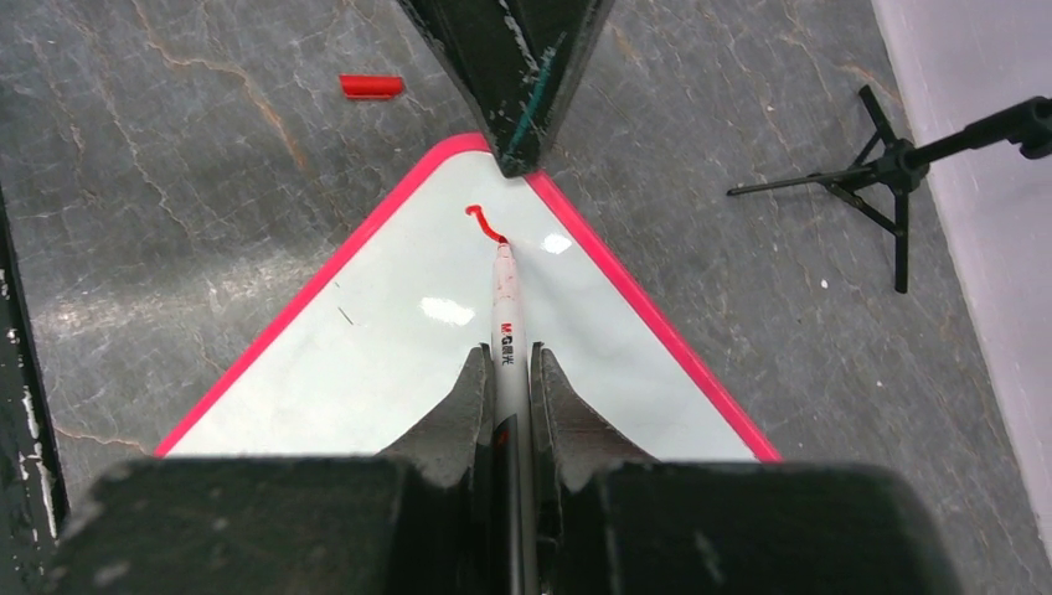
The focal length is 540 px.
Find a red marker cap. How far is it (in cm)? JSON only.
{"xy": [362, 87], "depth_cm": 36.5}
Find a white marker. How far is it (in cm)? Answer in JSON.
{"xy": [512, 347], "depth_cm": 14.2}
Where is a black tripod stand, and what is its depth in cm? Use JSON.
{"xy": [1020, 124], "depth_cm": 32.4}
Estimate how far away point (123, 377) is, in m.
0.315
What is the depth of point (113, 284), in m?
0.320
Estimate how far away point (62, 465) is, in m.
0.301
